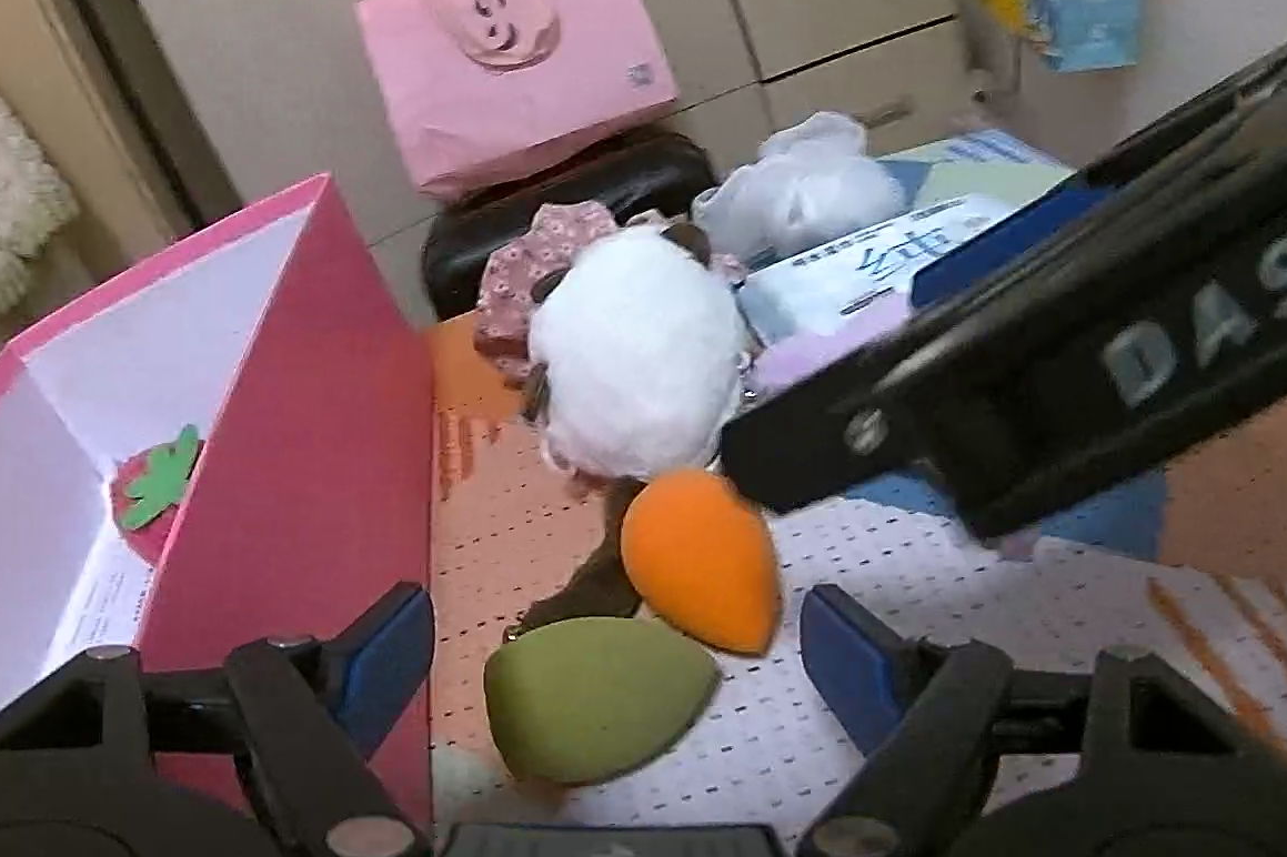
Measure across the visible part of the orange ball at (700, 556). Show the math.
True size: about 5.1 cm
Endpoints: (638, 496), (775, 628)
Apparent size = sqrt((775 - 638)^2 + (628 - 496)^2) = 190 px
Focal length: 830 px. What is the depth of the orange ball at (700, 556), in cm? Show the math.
Depth = focal length * true size / apparent size = 830 * 5.1 / 190 = 22.3 cm
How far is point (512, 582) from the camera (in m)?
0.267
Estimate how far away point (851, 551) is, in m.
0.229
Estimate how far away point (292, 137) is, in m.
0.977
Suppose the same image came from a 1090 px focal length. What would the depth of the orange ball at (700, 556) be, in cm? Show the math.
Depth = focal length * true size / apparent size = 1090 * 5.1 / 190 = 29.3 cm
